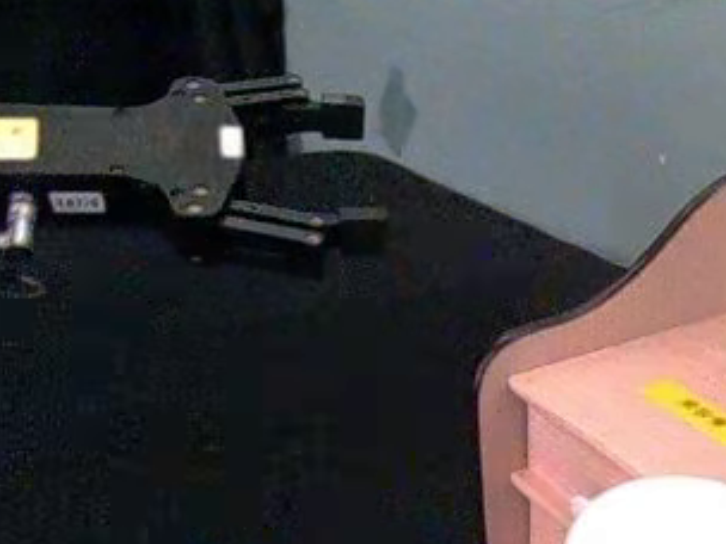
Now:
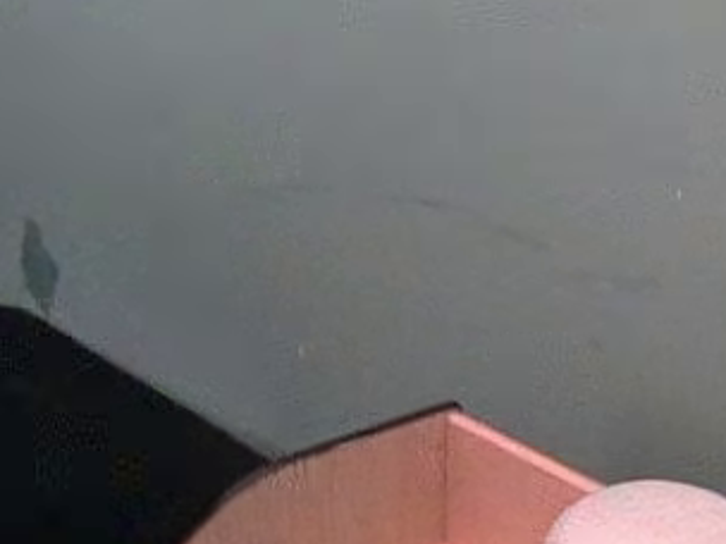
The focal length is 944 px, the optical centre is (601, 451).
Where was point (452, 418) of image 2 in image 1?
out of view
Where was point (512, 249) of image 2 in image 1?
out of view
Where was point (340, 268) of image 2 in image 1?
[716, 70]
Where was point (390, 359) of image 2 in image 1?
out of view
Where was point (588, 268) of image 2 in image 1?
out of view
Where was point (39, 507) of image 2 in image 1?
[436, 287]
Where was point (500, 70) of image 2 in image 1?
out of view
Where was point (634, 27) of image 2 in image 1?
out of view
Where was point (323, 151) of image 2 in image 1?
out of view
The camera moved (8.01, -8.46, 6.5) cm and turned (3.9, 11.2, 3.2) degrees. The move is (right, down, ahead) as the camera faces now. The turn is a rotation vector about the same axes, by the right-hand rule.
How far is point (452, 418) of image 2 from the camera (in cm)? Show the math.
Same point in image 1: out of view, so can't triangulate
Estimated depth: about 32.7 cm
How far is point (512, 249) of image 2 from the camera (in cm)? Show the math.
Same point in image 1: out of view, so can't triangulate
Estimated depth: about 39.3 cm
